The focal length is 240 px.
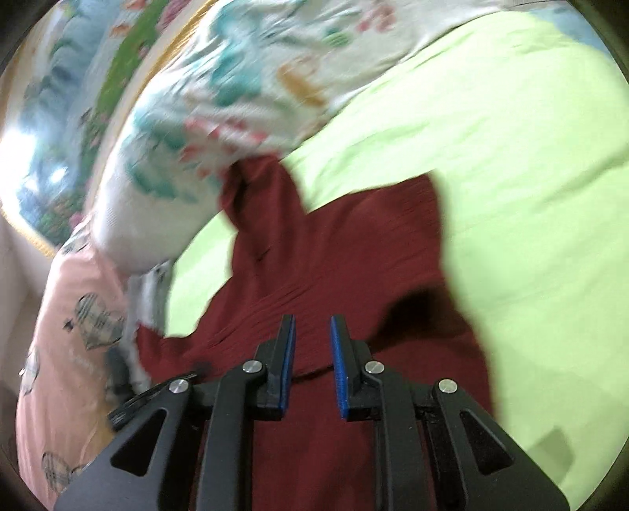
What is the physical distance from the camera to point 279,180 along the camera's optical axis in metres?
0.42

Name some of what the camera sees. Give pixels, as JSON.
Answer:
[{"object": "green bed", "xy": [530, 176]}]

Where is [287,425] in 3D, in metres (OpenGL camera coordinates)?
(-0.025, -0.174, -0.204)

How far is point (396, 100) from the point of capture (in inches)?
12.35

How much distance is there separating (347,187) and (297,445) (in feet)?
1.07

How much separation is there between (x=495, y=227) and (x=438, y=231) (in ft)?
0.17

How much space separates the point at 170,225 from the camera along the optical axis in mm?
603

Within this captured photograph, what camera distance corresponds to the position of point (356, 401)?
6.6cm

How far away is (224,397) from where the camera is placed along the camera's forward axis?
61 mm

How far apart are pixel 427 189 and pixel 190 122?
0.49m

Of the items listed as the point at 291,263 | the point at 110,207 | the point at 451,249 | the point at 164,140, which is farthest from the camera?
the point at 110,207

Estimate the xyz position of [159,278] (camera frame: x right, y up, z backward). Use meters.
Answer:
(-0.461, -0.062, -0.626)

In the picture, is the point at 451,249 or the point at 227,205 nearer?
the point at 451,249

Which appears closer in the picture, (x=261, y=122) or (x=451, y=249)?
(x=451, y=249)

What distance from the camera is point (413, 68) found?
317 millimetres

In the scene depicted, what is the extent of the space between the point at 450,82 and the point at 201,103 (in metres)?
0.48

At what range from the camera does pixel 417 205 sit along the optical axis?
0.696ft

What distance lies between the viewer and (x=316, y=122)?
17.87 inches
